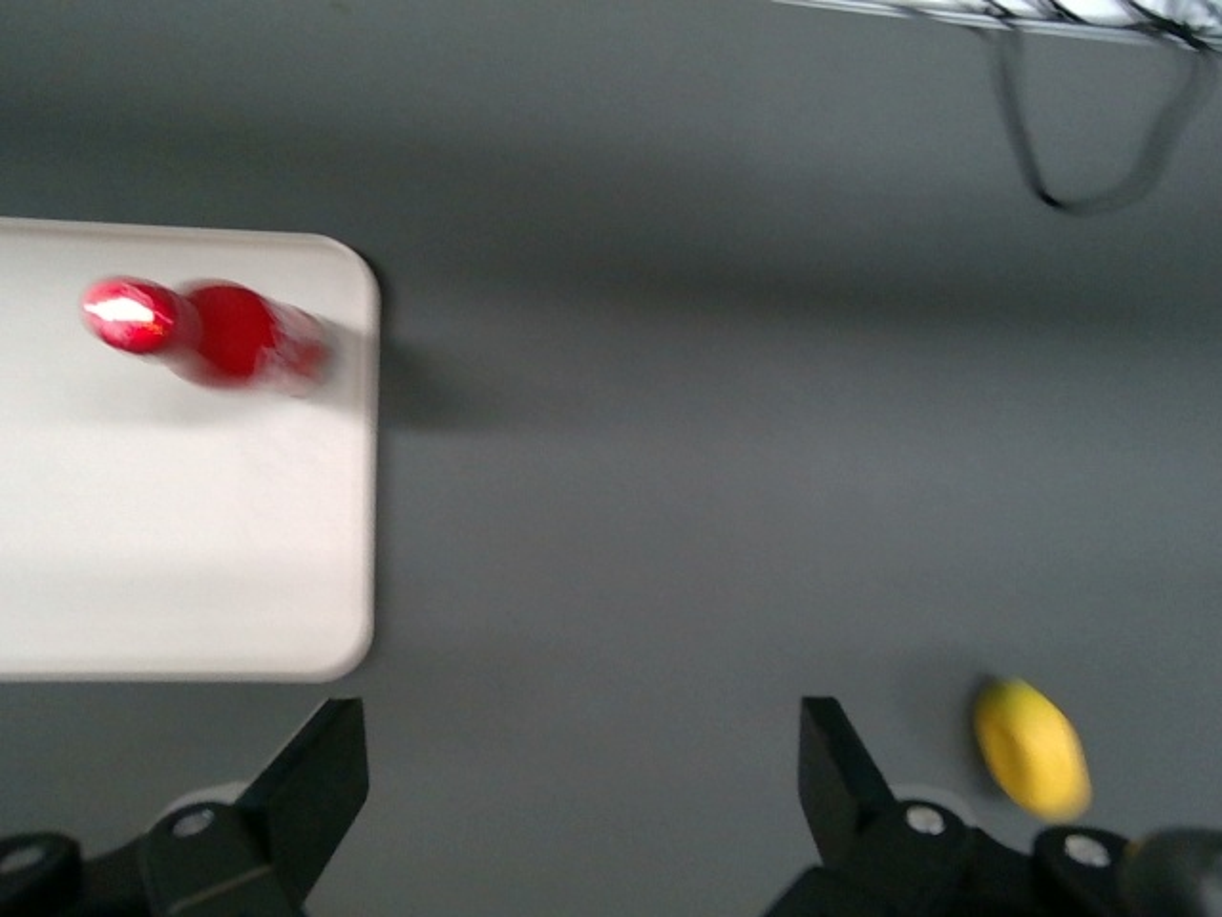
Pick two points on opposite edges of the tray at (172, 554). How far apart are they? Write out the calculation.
True size: about 27.5 cm
Edge pixels: (187, 678), (191, 229)
Size in pixels = sqrt((191 - 187)^2 + (678 - 229)^2) = 449 px
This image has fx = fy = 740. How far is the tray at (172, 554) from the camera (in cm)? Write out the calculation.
Distance from the camera = focal length * true size / size in pixels = 740 * 27.5 / 449 = 45.3 cm
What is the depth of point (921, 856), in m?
0.087
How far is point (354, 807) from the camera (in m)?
0.132
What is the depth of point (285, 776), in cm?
11.0
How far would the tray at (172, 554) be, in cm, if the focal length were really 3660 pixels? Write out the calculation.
Distance from the camera = focal length * true size / size in pixels = 3660 * 27.5 / 449 = 224.2 cm
